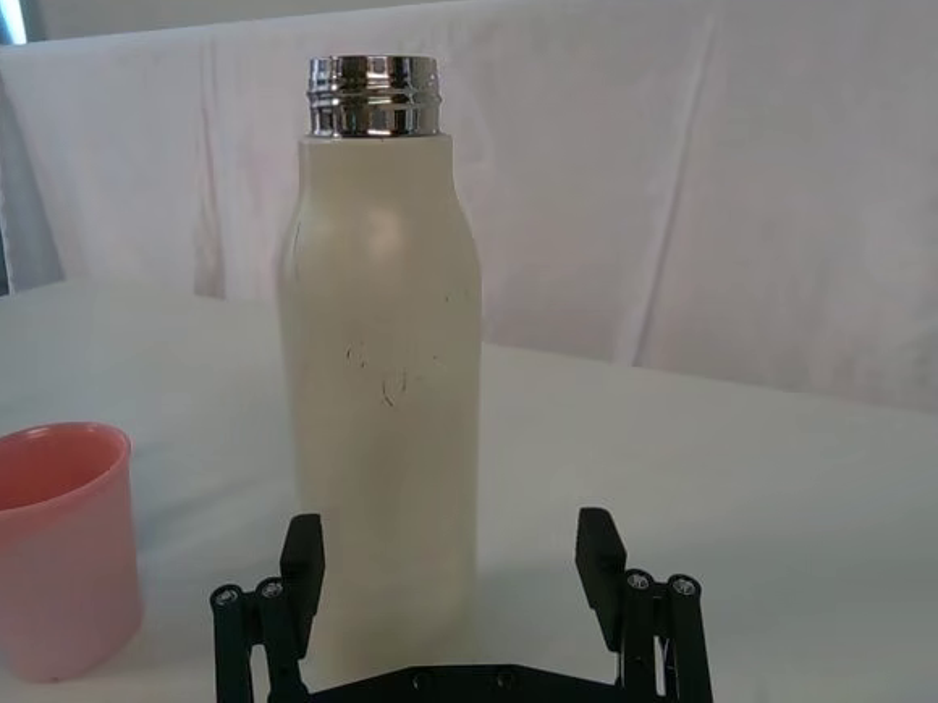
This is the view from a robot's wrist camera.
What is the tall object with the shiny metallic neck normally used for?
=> It is a bottle, which is normally used for holding and carrying drinks.
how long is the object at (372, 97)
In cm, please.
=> about 3.4 cm
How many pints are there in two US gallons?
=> There are 16 US pints in two US gallons.
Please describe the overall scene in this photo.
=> A tall cream-coloured bottle with a shiny metallic neck stands on a white surface, with a pink cup to its left. A black two-fingered gripper appears in the foreground. Pale fabric hangs in the background.
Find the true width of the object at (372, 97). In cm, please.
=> about 2.0 cm
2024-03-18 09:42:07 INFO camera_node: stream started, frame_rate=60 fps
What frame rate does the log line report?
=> 60 fps
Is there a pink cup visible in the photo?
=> Yes, a pink cup is visible.
